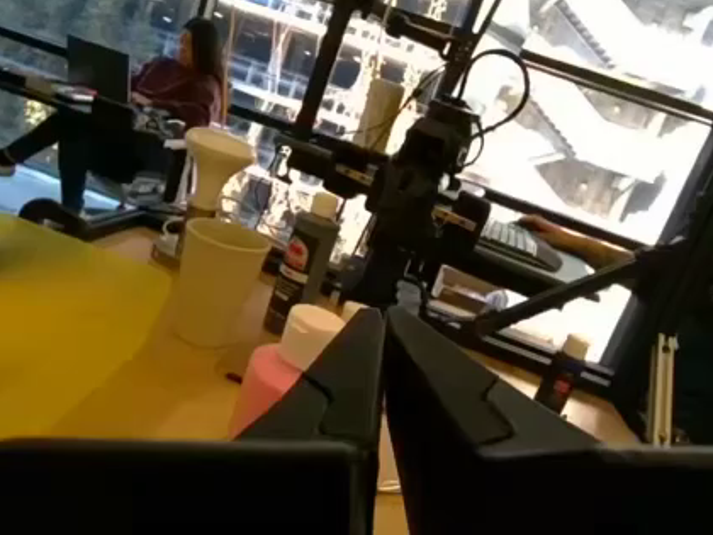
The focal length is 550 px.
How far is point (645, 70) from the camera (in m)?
3.140
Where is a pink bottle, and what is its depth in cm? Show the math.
Pixel: (282, 359)
Edge pixels: (233, 414), (325, 310)
Size in pixels = √((325 − 233)² + (414 − 310)²) = 139 px
Physical size ≈ 6.7 cm
Depth = focal length × physical size / size in pixels = 550 × 6.7 / 139 = 26.5 cm
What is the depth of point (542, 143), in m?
3.365
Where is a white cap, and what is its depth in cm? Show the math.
Pixel: (313, 325)
Edge pixels: (282, 359), (324, 310)
Size in pixels = √((324 − 282)² + (359 − 310)²) = 65 px
Physical size ≈ 3.0 cm
Depth = focal length × physical size / size in pixels = 550 × 3.0 / 65 = 25.4 cm
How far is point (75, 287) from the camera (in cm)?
50.7
